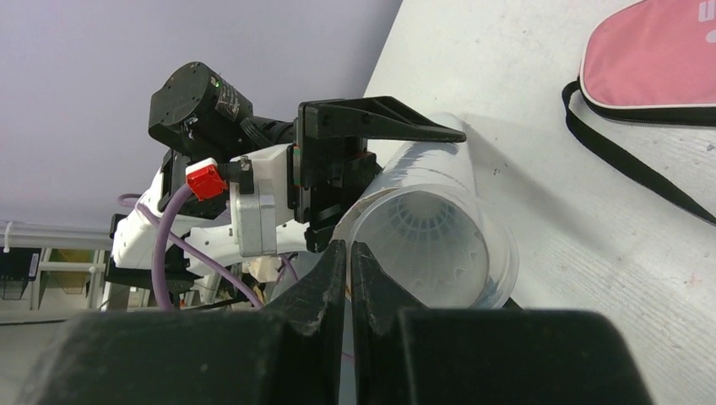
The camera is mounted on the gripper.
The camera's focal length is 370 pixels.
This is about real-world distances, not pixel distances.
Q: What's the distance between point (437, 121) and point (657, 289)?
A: 26.1 cm
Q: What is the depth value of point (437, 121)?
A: 42.6 cm
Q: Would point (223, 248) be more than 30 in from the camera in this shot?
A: nope
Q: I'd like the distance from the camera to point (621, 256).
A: 33.2 cm
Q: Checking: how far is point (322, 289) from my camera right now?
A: 9.1 cm
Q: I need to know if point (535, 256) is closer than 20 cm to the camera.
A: nope
